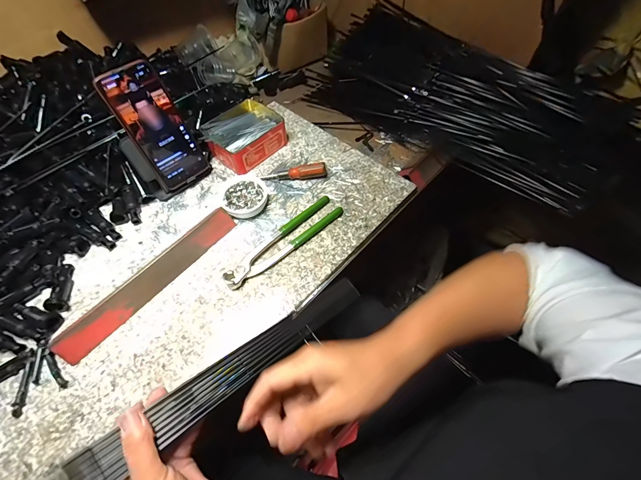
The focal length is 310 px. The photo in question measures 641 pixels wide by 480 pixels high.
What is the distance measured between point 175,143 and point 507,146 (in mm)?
544

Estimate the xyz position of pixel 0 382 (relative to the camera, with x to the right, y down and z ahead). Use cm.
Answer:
(-37.3, 16.7, 35.8)

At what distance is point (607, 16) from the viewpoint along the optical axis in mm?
579

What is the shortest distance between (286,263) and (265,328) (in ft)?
0.308

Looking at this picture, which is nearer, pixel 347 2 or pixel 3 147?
pixel 3 147

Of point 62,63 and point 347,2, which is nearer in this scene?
point 62,63

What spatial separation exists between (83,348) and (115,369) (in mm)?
52

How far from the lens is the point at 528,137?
517mm

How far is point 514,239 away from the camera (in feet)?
3.695

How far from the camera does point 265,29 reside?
0.632 meters

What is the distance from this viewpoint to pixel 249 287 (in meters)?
0.417

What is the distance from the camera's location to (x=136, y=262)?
441mm

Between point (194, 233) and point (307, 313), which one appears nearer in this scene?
point (307, 313)

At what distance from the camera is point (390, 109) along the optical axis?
609 mm

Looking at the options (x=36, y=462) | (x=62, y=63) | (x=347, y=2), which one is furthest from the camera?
(x=347, y=2)

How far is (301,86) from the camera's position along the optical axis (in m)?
0.719

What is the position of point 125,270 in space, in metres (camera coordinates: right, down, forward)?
(-0.277, 0.043, 0.437)

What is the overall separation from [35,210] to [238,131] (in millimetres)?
325

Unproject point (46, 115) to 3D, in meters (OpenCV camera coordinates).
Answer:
(-0.435, -0.197, 0.487)

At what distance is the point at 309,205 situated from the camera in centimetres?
49.2

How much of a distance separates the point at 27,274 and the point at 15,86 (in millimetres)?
308

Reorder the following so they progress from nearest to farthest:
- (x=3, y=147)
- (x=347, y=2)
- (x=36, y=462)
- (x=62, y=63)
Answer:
(x=36, y=462)
(x=3, y=147)
(x=62, y=63)
(x=347, y=2)

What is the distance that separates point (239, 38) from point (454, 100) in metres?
0.500
